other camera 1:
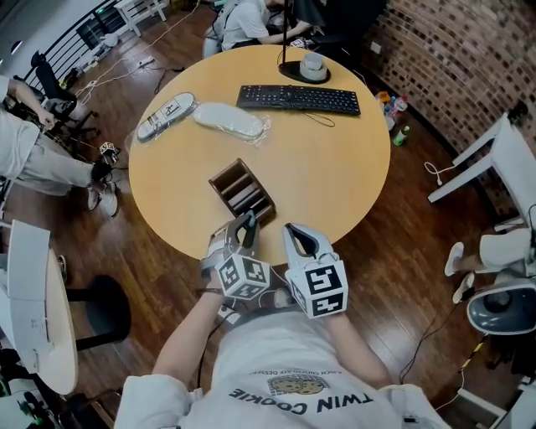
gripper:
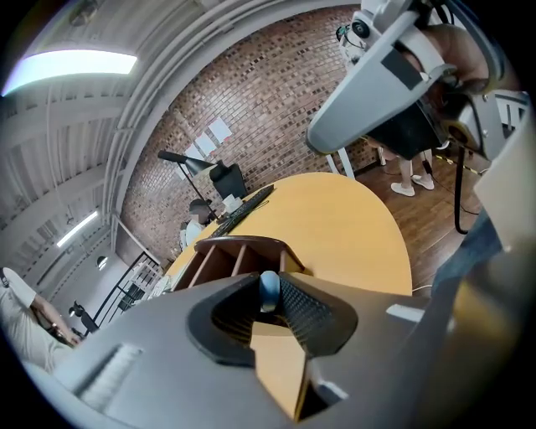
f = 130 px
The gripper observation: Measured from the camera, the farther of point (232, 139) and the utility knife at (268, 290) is point (232, 139).
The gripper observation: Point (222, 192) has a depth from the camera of 1.6 m.
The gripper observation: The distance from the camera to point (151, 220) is 2.5 m.
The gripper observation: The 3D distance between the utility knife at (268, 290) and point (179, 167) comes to 2.4 m.
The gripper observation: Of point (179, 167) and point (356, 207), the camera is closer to point (356, 207).
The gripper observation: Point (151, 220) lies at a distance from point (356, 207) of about 3.9 m.
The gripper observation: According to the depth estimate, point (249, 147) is 1.6 m from the camera.
